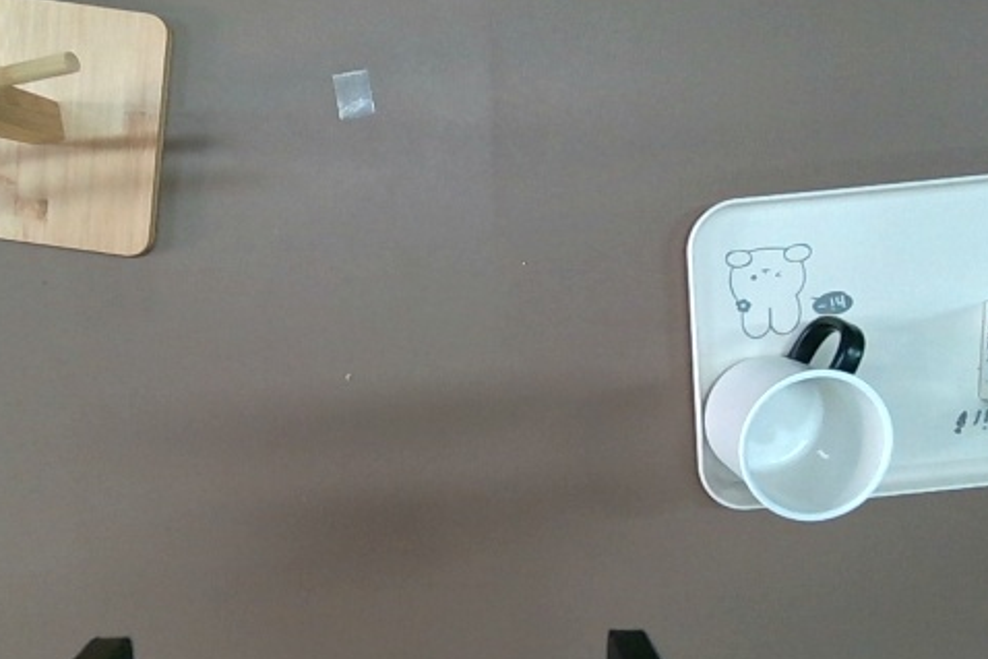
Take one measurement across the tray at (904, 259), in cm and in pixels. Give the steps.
Actual size ~ 21.8 cm
Edges: (877, 187), (904, 492)
Size in the image = sqrt((904 - 877)**2 + (492 - 187)**2) = 306 px
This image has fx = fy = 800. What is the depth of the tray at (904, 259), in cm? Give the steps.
Depth = focal length * actual size / size in the image = 800 * 21.8 / 306 = 57.0 cm
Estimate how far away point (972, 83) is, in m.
0.534
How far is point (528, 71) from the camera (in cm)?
53.4
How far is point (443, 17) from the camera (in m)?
0.530
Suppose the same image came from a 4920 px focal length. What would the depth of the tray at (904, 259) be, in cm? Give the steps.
Depth = focal length * actual size / size in the image = 4920 * 21.8 / 306 = 350.5 cm
